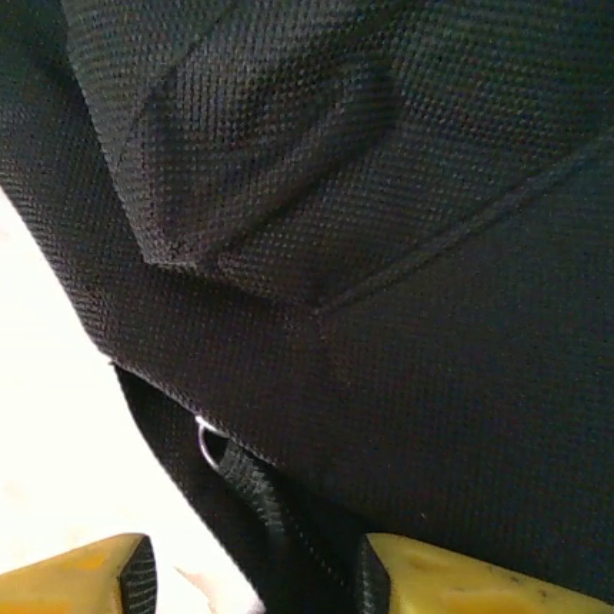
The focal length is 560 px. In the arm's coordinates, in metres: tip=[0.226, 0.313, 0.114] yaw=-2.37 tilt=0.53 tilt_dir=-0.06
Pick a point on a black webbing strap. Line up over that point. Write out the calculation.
Black webbing strap: at (282, 541)
Spot straight below the gripper: (266, 550)
Error right in the image ≈ 0.003 m
Error up in the image ≈ 0.003 m
Image right, in the arm's axes = (cos(yaw), sin(yaw)) = (cos(-2.37), sin(-2.37)) = (-0.717, -0.697)
Image up, in the arm's axes = (-sin(yaw), cos(yaw)) = (0.697, -0.717)
Move = error right * image right + error up * image up = 0.003 * (-0.717, -0.697) + 0.003 * (0.697, -0.717) = (0.000, -0.004) m
Target = tip + move = (0.226, 0.313) + (0.000, -0.004) = (0.226, 0.309) m
Distance to move = sqrt(0.000^2 + (-0.004)^2) = 0.004 m
Lined up before the move (within 0.02 m)? 0.004 < 0.02, so yes
